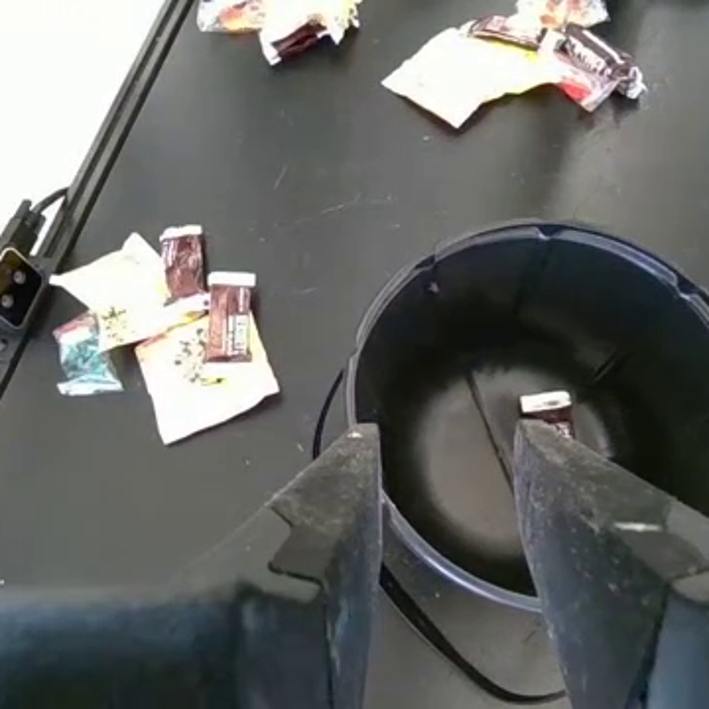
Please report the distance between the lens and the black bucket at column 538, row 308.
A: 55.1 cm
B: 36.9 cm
B
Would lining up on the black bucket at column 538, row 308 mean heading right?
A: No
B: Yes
B
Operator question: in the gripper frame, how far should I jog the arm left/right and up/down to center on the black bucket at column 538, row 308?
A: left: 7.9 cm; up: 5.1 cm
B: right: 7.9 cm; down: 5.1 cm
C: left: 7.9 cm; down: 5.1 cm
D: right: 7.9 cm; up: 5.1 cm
B
